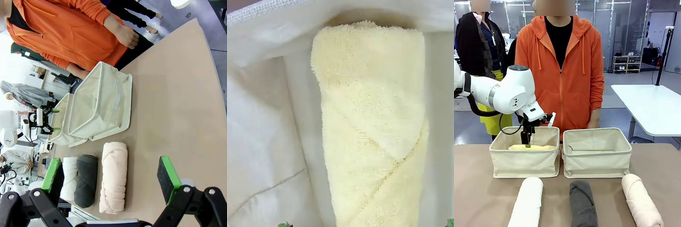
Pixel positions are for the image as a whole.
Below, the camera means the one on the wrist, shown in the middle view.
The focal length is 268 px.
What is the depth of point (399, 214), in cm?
20.5
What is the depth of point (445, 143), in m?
0.239
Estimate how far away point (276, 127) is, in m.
0.237
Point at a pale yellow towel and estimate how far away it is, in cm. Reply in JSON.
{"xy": [371, 150], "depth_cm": 18.1}
